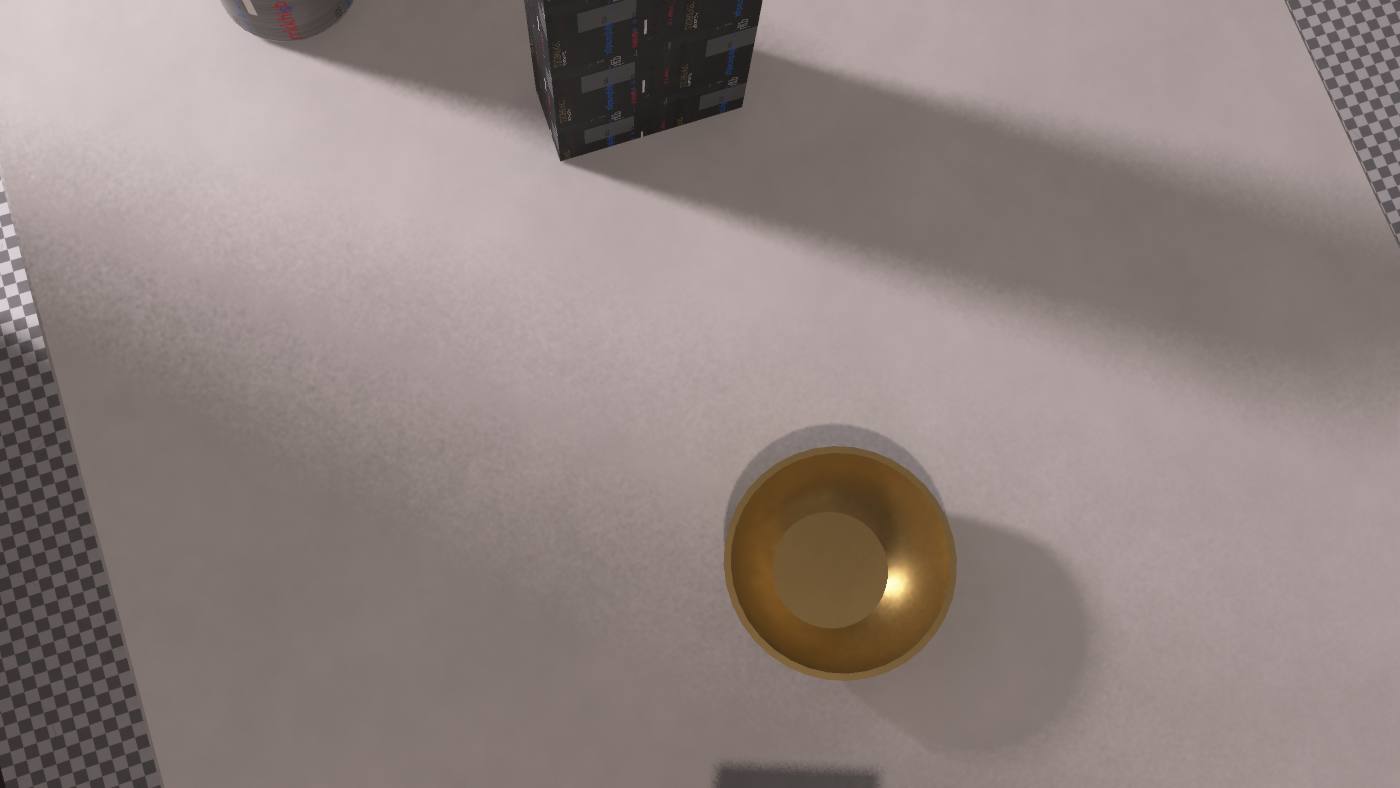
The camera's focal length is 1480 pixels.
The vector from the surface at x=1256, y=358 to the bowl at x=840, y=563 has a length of 22.1 centimetres.
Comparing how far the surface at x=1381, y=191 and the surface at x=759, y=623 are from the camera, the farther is the surface at x=1381, y=191.
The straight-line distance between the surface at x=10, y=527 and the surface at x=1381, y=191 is 126.0 centimetres.
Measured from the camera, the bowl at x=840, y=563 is 65.7 centimetres away.
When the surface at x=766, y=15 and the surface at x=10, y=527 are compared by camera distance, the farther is the surface at x=10, y=527.
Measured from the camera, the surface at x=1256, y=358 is 69.2 centimetres away.
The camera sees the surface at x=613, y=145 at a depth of 69.9 centimetres.
